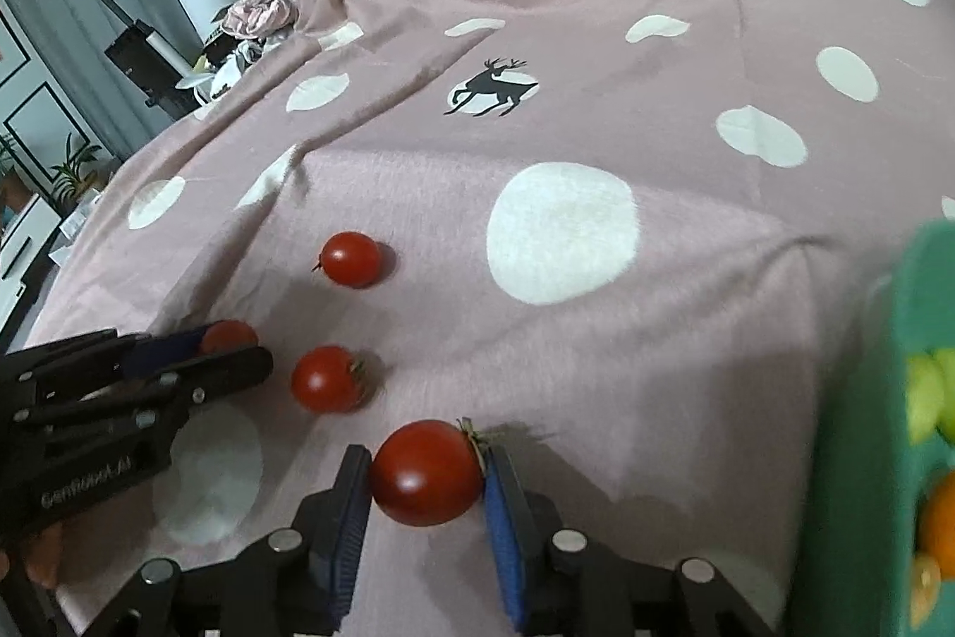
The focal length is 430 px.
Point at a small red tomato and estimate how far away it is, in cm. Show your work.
Pixel: (426, 476)
Edge pixels: (408, 424), (440, 523)
Span in the image = √((440 - 408)² + (523 - 424)²) = 104 px
Actual span ≈ 2.8 cm
Distance from the camera = focal length × actual span / span in the image = 430 × 2.8 / 104 = 11.6 cm
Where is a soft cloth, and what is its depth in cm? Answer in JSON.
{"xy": [637, 139], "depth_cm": 21.4}
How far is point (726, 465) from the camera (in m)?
0.105
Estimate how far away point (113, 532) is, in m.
0.167
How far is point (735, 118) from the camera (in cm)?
20.5
